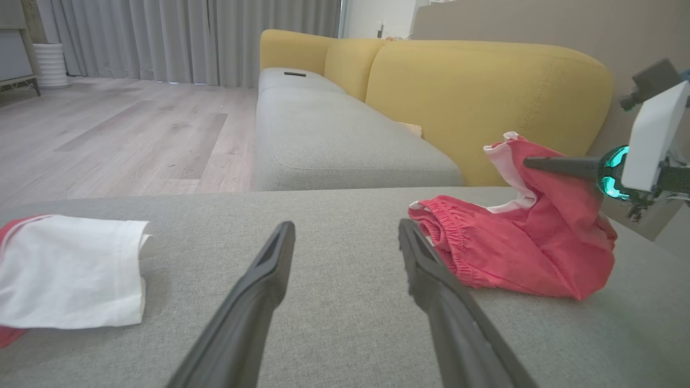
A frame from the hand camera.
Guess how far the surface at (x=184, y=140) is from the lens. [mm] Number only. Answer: 1554
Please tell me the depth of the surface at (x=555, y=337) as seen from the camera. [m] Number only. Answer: 0.23
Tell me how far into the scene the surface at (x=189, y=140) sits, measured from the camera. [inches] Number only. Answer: 61
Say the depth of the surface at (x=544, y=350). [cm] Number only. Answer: 22
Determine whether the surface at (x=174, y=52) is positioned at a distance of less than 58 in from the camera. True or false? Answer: false
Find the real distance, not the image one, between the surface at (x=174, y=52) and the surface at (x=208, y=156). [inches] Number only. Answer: 99
